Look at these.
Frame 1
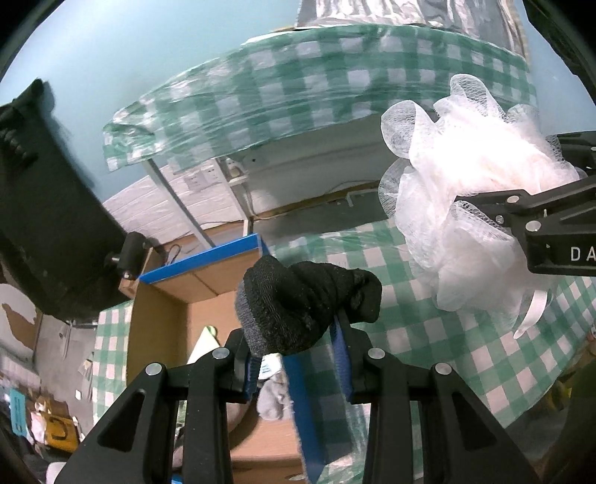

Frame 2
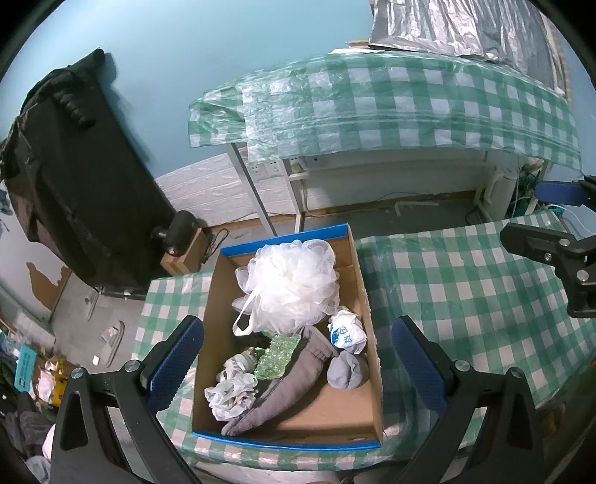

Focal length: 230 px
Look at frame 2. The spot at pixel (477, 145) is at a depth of 11.7 inches.
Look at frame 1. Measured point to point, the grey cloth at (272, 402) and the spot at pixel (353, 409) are 3.9 inches apart.
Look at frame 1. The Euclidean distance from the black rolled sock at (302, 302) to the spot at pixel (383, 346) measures 8.9 inches.
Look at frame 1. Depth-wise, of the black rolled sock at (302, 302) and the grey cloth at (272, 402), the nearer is the black rolled sock.
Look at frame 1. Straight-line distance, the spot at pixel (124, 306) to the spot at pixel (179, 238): 26.6 inches.
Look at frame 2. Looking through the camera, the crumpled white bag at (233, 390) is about 9.3 inches away.
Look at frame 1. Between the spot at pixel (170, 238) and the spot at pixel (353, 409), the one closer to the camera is the spot at pixel (353, 409).
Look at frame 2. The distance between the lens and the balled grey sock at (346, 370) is 10.4 inches.
